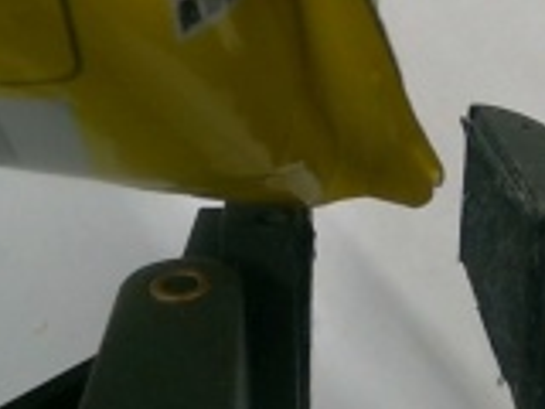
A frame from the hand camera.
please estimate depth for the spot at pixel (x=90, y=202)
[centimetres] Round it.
Looks like 17 centimetres.
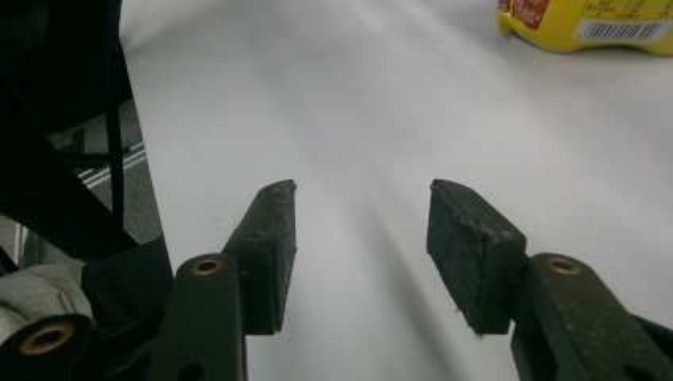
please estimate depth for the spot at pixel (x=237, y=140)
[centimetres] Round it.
Looks like 20 centimetres.
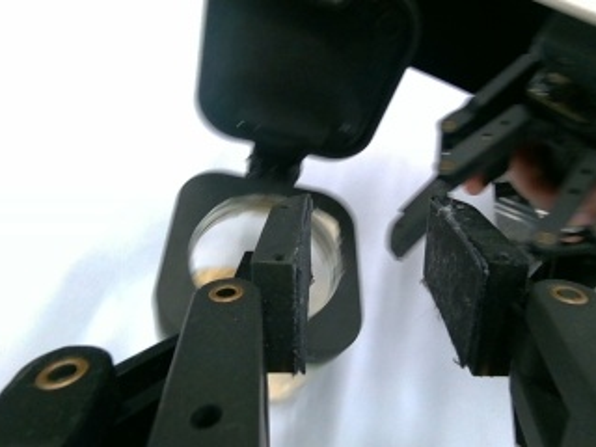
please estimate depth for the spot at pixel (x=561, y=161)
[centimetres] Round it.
Looks like 19 centimetres.
